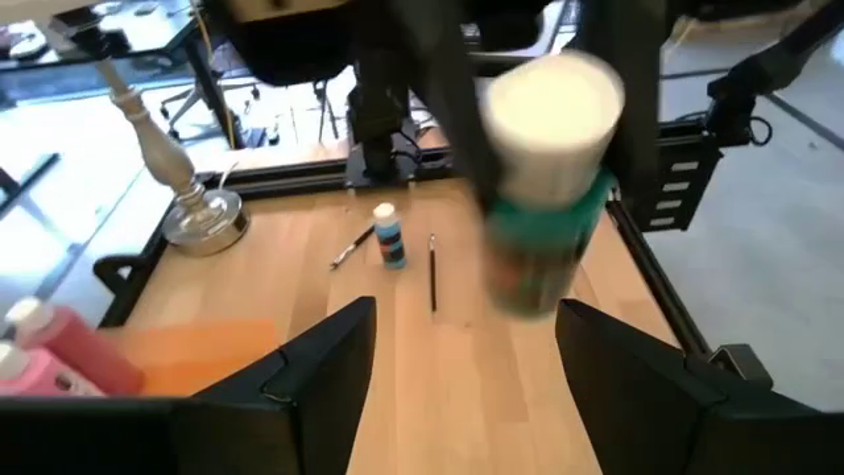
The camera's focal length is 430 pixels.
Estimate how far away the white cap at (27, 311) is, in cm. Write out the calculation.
Physical size: about 3.3 cm
Edges: (19, 302), (41, 327)
Size in pixels = sqrt((41 - 19)^2 + (327 - 302)^2) = 33 px
Distance from the camera = focal length * physical size / size in pixels = 430 * 3.3 / 33 = 43.0 cm
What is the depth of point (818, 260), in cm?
157.7
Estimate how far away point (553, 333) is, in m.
0.518
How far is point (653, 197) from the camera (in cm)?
79.8
